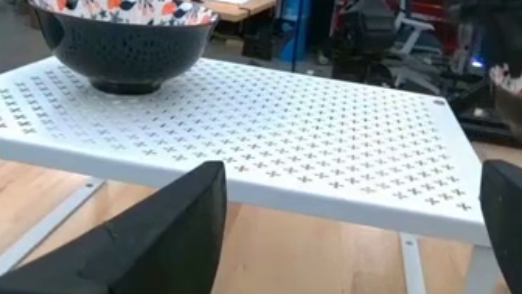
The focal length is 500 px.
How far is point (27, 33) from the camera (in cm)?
331.3
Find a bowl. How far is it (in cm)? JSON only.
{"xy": [128, 38], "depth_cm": 29.1}
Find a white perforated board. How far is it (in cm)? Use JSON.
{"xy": [351, 151], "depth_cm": 29.2}
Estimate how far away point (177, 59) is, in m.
0.32
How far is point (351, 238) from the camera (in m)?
0.46
